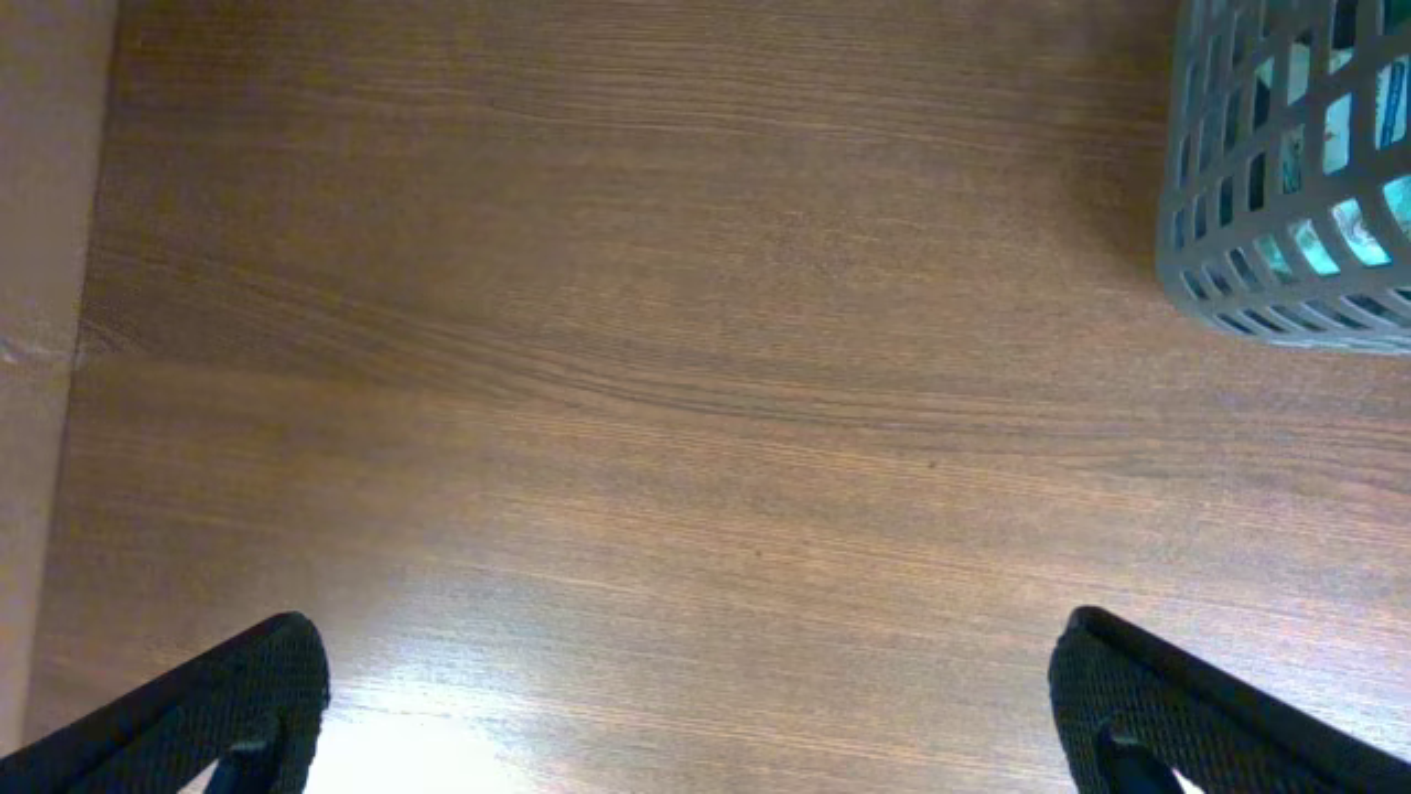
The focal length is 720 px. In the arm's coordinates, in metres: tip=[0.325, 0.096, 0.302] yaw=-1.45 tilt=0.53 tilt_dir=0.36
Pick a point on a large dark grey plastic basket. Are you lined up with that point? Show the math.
Large dark grey plastic basket: pixel (1326, 298)
Where the gripper would land: (781, 491)
Offset right in the image ≈ 0.196 m
Offset up in the image ≈ 0.080 m
Image right, in the arm's axes = (cos(yaw), sin(yaw)) = (cos(-1.45), sin(-1.45)) = (0.121, -0.993)
Image up, in the arm's axes = (-sin(yaw), cos(yaw)) = (0.993, 0.121)
Move = offset right × image right + offset up × image up = 0.196 × (0.121, -0.993) + 0.080 × (0.993, 0.121) = (0.103, -0.185) m
Goal = tip + move = (0.325, 0.096) + (0.103, -0.185) = (0.428, -0.089) m
Length of the move = √(0.103² + (-0.185)²) = 0.212 m
Lined up (within 0.02 m)? 0.212 ≥ 0.02, so no
